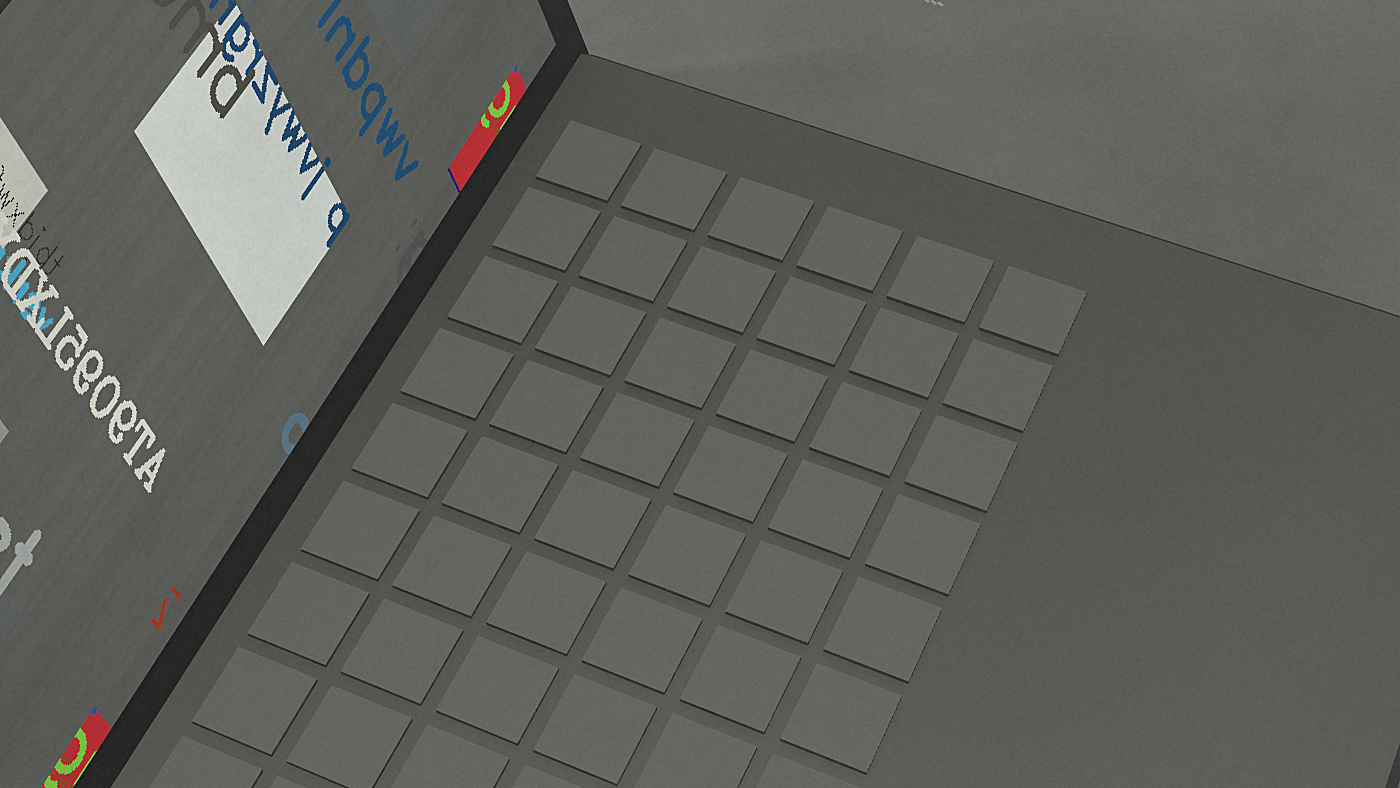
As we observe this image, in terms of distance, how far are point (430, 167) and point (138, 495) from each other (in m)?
0.094

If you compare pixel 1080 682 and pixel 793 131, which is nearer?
pixel 1080 682

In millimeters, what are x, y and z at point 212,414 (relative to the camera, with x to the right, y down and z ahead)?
(-85, 4, 431)

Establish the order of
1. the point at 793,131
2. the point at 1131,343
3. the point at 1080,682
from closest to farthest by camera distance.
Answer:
the point at 1080,682 < the point at 1131,343 < the point at 793,131

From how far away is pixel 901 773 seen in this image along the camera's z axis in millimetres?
422

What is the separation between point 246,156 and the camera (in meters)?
0.427

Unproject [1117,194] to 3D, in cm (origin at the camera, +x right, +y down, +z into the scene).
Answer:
(8.5, -4.1, 50.7)

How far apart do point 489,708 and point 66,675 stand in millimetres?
72

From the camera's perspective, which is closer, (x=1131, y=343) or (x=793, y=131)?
(x=1131, y=343)

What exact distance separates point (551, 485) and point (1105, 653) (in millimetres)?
105

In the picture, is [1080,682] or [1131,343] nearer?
[1080,682]

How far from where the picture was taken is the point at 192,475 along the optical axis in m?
0.429

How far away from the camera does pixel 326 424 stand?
0.462m

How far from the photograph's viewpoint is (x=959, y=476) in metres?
0.454

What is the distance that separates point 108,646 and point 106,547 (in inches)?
0.70

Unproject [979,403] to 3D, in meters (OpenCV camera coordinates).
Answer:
(0.052, 0.002, 0.463)

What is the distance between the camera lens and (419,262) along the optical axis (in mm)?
479

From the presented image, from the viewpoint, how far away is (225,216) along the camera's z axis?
425 mm

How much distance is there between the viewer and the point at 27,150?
0.381 m

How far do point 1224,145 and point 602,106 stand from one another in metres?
0.129

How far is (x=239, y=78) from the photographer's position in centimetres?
42.2

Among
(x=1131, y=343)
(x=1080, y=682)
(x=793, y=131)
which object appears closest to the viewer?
(x=1080, y=682)

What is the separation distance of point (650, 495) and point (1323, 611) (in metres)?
0.122
